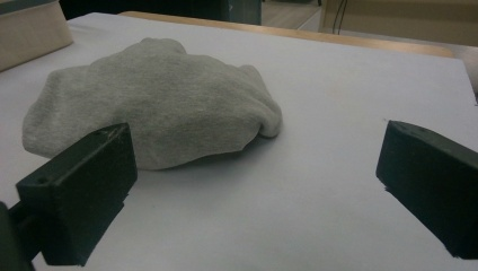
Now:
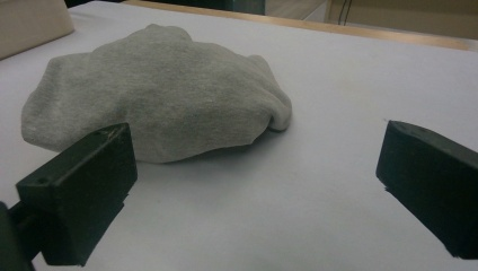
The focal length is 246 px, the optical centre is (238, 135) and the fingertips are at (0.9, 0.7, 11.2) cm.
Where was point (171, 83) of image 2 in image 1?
[164, 94]
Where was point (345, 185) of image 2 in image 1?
[333, 188]
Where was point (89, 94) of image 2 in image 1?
[87, 105]
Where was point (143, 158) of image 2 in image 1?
[139, 165]
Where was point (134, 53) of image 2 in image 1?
[129, 66]
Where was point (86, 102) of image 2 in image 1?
[84, 112]
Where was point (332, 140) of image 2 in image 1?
[321, 145]
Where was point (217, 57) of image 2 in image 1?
[207, 68]
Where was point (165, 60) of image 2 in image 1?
[158, 72]
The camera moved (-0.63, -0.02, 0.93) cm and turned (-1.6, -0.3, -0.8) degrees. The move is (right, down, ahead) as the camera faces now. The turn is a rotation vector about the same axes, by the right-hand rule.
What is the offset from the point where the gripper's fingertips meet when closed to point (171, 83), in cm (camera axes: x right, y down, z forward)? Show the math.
Match in image 1: (164, 94)
Lens distortion: small
With the camera's turn undone = (164, 94) rotated by (1.6, 0.3, 0.8) degrees = (166, 86)
Shift in x = 166 - 171 = -5 px, too small to triangulate
Estimated depth ≈ 15.9 cm
Right of the camera = (x - centre x) * depth / focal length = (171 - 238) * 15.9 / 246 = -4.3 cm
Down from the camera = (y - centre y) * depth / focal length = (83 - 135) * 15.9 / 246 = -3.4 cm
Offset = (right, down, depth) - fingertips = (-4.3, -3.4, 15.9) - (0.9, 0.7, 11.2) = (-5.2, -4.1, 4.7) cm
Would closing now pinch that exact spot? no
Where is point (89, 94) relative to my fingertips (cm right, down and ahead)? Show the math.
Match in image 1: (87, 105)
Lens distortion: small
With the camera's turn undone = (87, 105) rotated by (1.6, 0.3, 0.8) degrees = (89, 96)
Shift in y = 96 - 94 = 2 px, too small to triangulate
Estimated depth ≈ 15.7 cm
Right of the camera = (x - centre x) * depth / focal length = (89 - 238) * 15.7 / 246 = -9.5 cm
Down from the camera = (y - centre y) * depth / focal length = (94 - 135) * 15.7 / 246 = -2.6 cm
Offset = (right, down, depth) - fingertips = (-9.5, -2.6, 15.7) - (0.9, 0.7, 11.2) = (-10.4, -3.3, 4.5) cm
Would closing now pinch that exact spot? no
